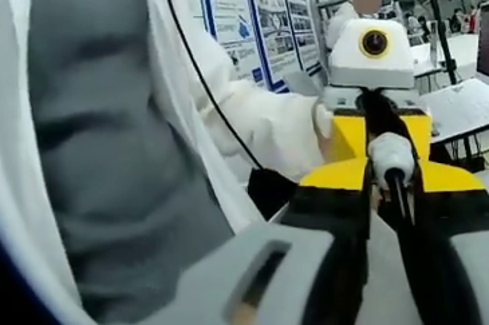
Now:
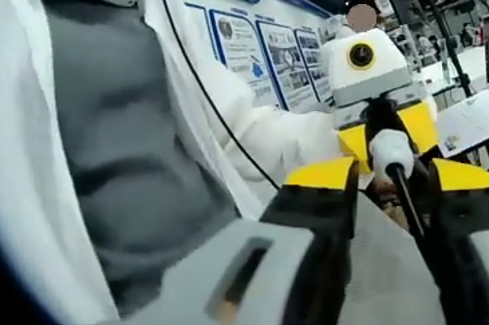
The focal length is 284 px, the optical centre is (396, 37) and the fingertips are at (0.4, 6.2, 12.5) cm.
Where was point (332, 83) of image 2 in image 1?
[332, 60]
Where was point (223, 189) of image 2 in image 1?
[194, 156]
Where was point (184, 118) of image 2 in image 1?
[162, 76]
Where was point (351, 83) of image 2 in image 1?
[355, 67]
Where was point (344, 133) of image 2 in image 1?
[340, 119]
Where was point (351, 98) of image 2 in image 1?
[347, 80]
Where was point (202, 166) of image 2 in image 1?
[175, 130]
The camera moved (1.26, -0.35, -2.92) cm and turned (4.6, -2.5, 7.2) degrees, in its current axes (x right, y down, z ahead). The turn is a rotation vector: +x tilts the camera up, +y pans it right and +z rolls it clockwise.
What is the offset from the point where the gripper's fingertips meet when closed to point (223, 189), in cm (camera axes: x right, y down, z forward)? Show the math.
In image 1: (194, 156)
Lens distortion: too large to triangulate
Depth by eye ~ 23.1 cm
Right of the camera ~ -18.7 cm
Down from the camera ~ 16.4 cm
Offset = (right, down, depth) - fingertips = (-18.7, 16.4, 23.1) - (0.4, 6.2, 12.5) = (-19.1, 10.2, 10.6) cm
Would closing now pinch that exact spot? no
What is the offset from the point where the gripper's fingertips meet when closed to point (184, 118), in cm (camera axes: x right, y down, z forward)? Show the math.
In image 1: (162, 76)
Lens distortion: too large to triangulate
Depth by eye ~ 22.3 cm
Right of the camera ~ -21.9 cm
Down from the camera ~ 8.4 cm
Offset = (right, down, depth) - fingertips = (-21.9, 8.4, 22.3) - (0.4, 6.2, 12.5) = (-22.3, 2.2, 9.8) cm
Would closing now pinch that exact spot? no
